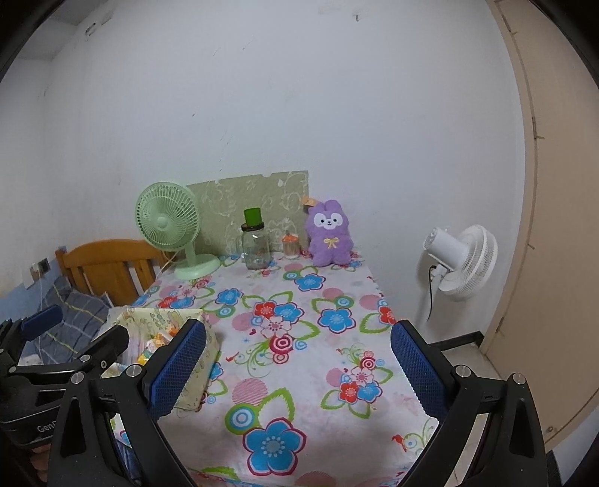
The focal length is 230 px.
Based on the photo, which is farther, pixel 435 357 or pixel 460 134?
pixel 460 134

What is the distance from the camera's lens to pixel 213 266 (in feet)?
2.450

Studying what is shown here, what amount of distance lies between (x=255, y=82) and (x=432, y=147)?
671 mm

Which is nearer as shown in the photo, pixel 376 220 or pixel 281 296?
pixel 281 296

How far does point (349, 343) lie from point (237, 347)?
8.42 inches

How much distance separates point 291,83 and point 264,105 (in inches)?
4.74

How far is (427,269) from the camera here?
2.877ft

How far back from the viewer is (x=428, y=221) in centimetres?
79.6

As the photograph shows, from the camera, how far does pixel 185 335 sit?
92 millimetres

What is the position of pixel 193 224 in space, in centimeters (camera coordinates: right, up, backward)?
(-29.7, 9.2, -61.0)

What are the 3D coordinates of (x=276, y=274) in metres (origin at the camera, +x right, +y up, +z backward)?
(-0.062, -0.053, -0.680)

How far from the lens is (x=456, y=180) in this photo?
722mm

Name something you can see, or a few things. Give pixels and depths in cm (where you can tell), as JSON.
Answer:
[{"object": "purple plush bunny", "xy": [330, 233], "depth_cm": 69.6}, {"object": "flowered table", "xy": [300, 336], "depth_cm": 43.6}, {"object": "pale yellow fabric box", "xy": [164, 326]}]

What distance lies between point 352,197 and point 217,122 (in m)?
0.543

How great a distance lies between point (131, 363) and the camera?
0.931ft

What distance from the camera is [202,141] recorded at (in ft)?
2.256

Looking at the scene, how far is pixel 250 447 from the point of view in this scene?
22.7cm

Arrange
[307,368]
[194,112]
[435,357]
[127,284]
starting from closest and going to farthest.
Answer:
[435,357] → [307,368] → [194,112] → [127,284]
